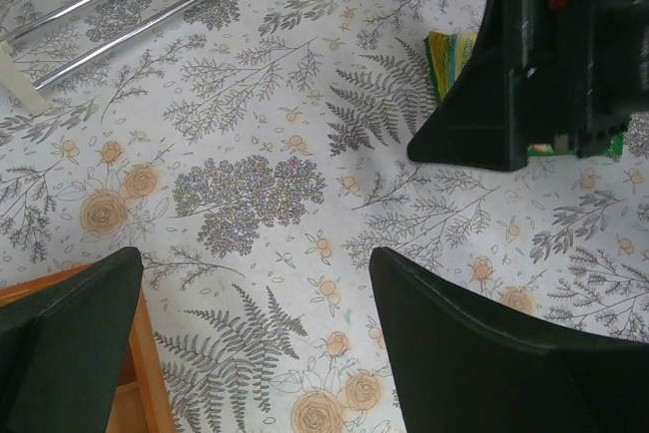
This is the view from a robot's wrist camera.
Q1. How far left/right must the TCP travel to sit in line with the floral cloth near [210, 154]? Use a full sentence.
A1. The TCP must translate sideways to align with the floral cloth, by 46 mm to the left.

Q2. How far forward of the tool tip is the floral cloth, along the tool axis? Use a full sentence.
A2. To be level with the floral cloth, the gripper must still advance 193 mm.

